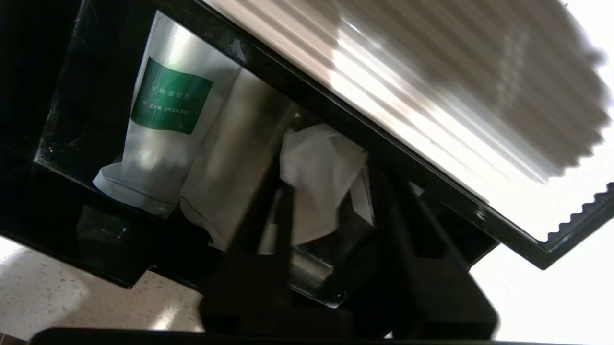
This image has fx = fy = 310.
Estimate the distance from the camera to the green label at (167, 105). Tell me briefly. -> 12.9 centimetres.
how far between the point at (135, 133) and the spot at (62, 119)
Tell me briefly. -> About 4.8 centimetres.
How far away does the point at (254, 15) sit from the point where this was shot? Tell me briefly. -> Estimated at 8.0 centimetres.
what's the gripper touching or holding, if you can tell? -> maybe the crumpled white thing, hard to tell
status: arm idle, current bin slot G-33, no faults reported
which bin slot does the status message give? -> slot G-33
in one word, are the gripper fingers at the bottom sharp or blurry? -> blurry
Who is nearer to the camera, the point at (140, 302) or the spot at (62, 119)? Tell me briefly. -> The spot at (62, 119), it seems.
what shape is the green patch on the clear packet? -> it's roughly a rectangle.
